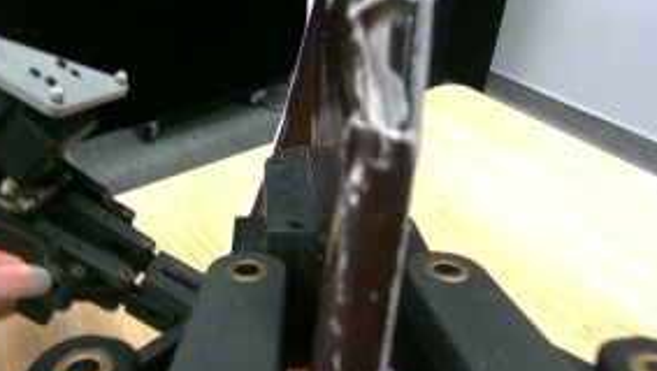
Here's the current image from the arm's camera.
Q1. Along the viewing direction, how far away is the surface at (212,237)? Tell me briefly.
A1. The camera is 0.378m from the surface at (212,237).

Q2. Is the surface at (45,73) nearer the camera than the surface at (289,24), or is it the reverse? Tell me briefly.
A2. The surface at (45,73) is nearer.

Q3. Does the surface at (207,121) fall at a range of less than 3.2m from the camera?
A3. yes

Q4. How far does the surface at (237,177) lie from the point of view of this shot? Tell me briefly.
A4. Estimated at 0.440m.

Q5. Is the surface at (89,121) in front of the surface at (119,140), as seen from the camera?
A5. yes

Q6. If you measured straight from the surface at (45,73) to the surface at (89,121) with a ruler, what would you get? Tell me briefly.
A6. Close to 0.030m.

